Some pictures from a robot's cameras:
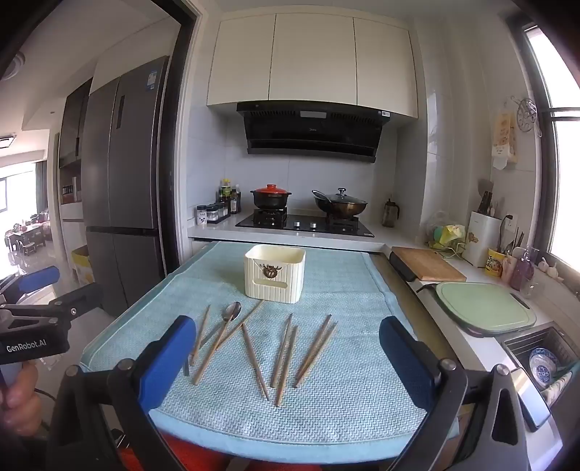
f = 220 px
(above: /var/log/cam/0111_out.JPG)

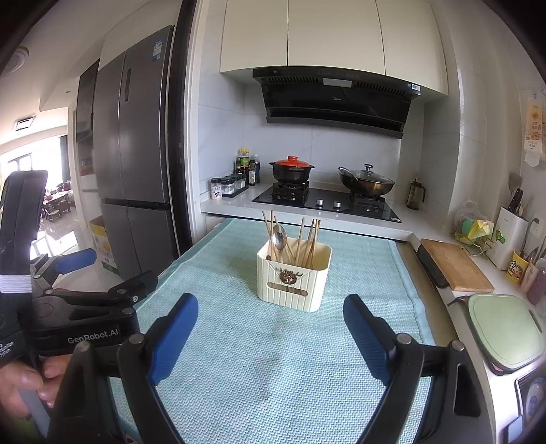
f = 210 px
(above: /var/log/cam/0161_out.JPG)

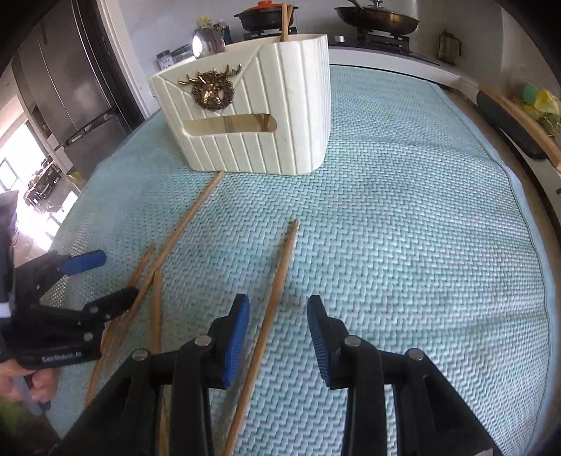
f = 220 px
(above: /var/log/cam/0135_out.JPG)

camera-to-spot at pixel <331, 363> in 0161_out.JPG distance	13.4 inches
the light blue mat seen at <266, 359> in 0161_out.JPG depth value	14.0 inches
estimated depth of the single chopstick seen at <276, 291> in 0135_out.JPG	5.4 inches
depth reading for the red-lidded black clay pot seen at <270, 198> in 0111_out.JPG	49.6 inches
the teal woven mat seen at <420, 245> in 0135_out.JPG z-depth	5.5 inches
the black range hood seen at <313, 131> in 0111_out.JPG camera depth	49.7 inches
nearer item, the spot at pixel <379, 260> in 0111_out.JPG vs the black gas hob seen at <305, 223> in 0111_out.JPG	The spot at pixel <379, 260> in 0111_out.JPG
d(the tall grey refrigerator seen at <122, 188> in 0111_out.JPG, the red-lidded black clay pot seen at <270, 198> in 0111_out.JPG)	36.4 inches
